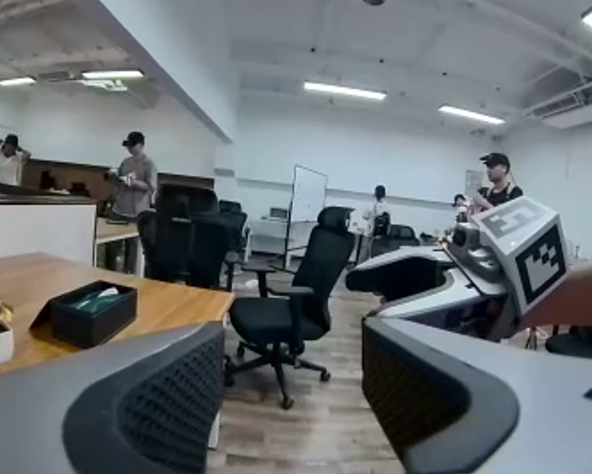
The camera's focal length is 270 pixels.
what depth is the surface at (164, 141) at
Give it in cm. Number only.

465

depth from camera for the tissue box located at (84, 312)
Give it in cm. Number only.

49

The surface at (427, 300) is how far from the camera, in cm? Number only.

21

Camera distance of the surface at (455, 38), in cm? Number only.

262

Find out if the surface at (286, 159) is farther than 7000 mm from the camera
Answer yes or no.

no

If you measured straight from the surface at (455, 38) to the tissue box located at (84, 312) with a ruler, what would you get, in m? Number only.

4.32

